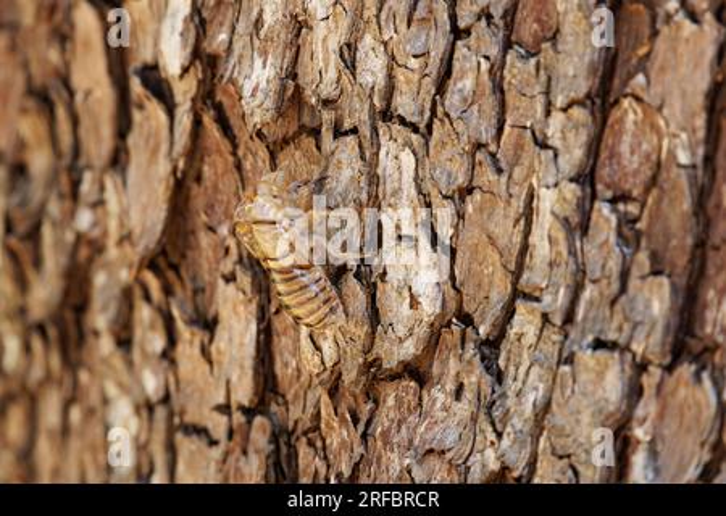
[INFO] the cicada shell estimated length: 26mm.
